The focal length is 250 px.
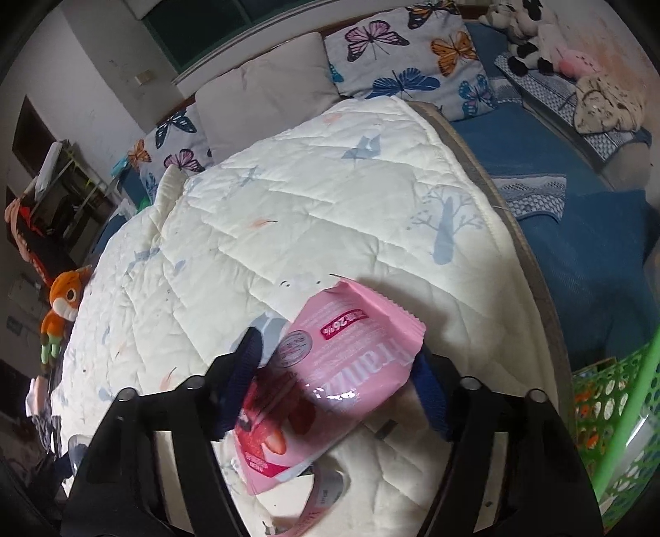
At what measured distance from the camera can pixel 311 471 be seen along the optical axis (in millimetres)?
94

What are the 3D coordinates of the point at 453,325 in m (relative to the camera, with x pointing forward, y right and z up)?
(0.115, 0.061, -0.030)

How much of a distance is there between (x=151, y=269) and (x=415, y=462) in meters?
0.333

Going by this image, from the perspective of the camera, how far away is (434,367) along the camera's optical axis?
83mm

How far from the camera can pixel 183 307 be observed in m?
0.200

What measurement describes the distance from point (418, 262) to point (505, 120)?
89.8 cm

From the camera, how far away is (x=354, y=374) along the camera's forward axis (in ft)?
0.289

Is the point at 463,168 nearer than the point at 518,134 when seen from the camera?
Yes

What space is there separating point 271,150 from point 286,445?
321 mm

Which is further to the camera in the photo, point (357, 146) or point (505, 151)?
point (505, 151)

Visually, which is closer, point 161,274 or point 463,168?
point 463,168

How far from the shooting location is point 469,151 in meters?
0.193

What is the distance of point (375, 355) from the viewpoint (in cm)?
8.9

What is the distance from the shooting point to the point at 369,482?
86mm

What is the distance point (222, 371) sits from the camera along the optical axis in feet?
0.264

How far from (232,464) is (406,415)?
0.351 feet

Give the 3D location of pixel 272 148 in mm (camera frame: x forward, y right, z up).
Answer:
(306, -78, 156)
